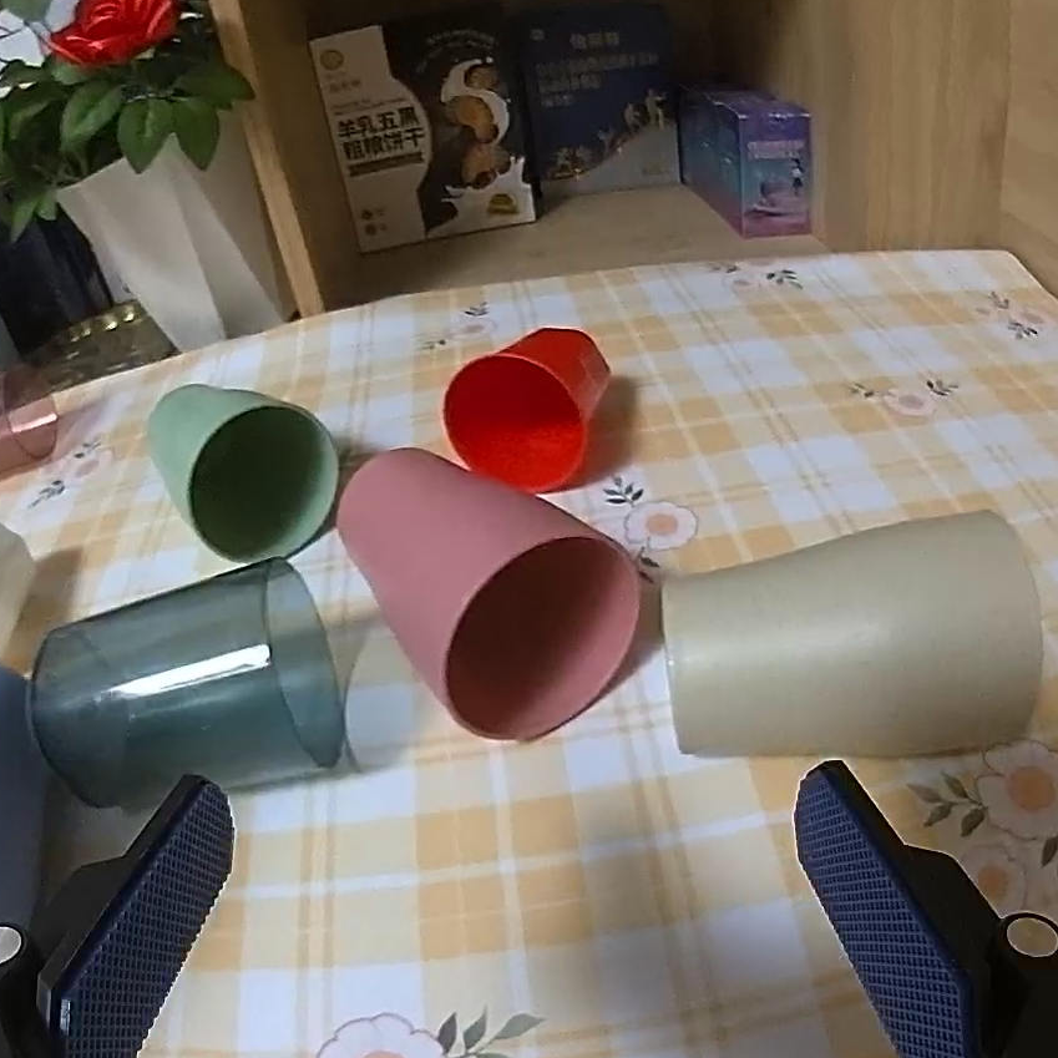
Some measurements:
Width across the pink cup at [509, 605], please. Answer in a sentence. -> I'd say 0.061 metres.
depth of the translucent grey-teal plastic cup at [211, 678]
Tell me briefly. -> 0.206 metres or so.
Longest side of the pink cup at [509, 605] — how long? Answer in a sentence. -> It comes to about 0.113 metres.
